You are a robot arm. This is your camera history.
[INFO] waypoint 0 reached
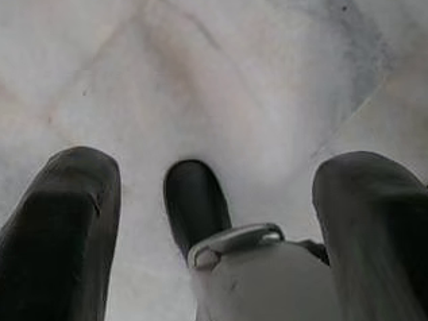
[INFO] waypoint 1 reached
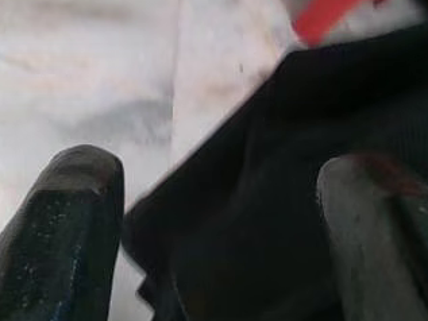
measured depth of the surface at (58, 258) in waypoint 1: 6.2 cm
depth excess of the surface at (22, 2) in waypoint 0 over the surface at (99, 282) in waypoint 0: 54.2 cm
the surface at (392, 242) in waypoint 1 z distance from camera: 7.2 cm
